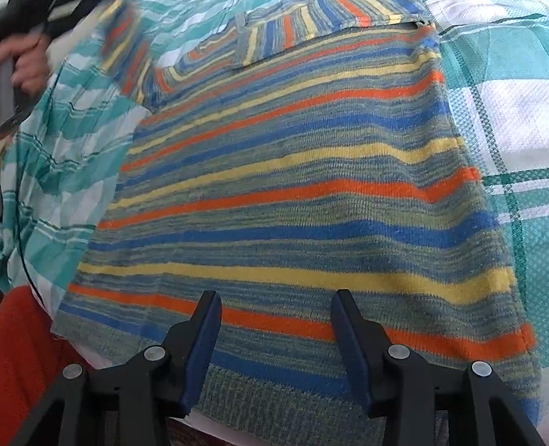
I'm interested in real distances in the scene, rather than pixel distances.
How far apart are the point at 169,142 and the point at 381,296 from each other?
0.270 meters

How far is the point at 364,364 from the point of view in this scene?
0.243 feet

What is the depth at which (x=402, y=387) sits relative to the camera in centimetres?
6.0

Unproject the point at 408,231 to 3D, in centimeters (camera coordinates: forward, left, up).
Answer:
(12.7, -6.3, -0.4)

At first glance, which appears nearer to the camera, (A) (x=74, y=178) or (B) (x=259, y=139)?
(B) (x=259, y=139)

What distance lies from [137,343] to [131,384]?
13.9 cm

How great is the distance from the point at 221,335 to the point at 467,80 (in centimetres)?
22.2

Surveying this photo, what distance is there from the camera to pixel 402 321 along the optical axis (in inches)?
4.26

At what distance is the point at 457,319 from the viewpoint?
9.4 centimetres

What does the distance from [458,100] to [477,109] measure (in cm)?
1.4

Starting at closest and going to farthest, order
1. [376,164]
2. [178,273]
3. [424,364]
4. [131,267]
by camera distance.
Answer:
[424,364]
[376,164]
[178,273]
[131,267]

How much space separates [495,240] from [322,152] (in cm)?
11.5

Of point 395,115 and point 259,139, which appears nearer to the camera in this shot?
point 395,115

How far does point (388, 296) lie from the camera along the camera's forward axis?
0.118 meters

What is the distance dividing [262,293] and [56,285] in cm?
31.7

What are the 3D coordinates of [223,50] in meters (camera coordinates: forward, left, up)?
(0.368, 0.076, 0.255)

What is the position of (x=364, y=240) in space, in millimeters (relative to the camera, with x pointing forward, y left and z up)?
(136, -44, -9)

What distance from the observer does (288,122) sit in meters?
0.206

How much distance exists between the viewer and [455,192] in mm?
119

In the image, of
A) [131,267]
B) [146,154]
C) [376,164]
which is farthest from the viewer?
[146,154]

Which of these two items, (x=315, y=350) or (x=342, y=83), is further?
(x=342, y=83)

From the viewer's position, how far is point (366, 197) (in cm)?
14.6

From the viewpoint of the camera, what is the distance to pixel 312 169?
0.174 m
